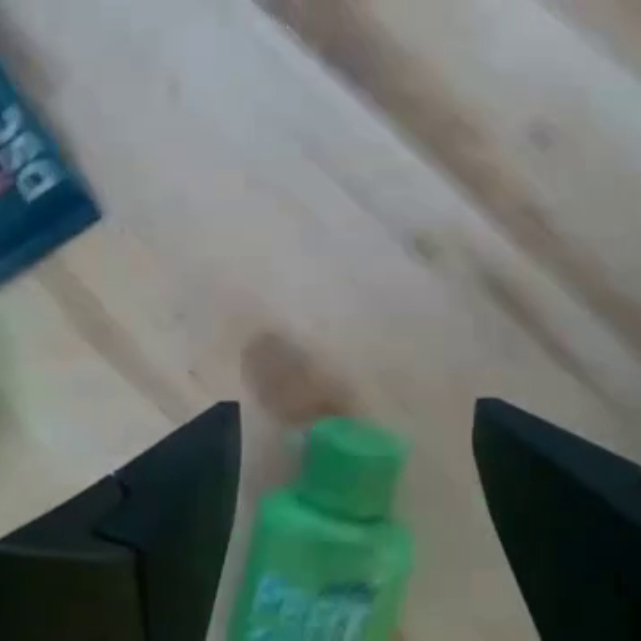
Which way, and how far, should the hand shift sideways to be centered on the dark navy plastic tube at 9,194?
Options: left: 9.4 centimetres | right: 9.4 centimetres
left: 9.4 centimetres
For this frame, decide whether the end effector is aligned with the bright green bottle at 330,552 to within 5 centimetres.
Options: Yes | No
Yes
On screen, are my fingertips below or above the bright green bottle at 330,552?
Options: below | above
above
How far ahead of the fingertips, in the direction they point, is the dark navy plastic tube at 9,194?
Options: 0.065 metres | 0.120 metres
0.065 metres
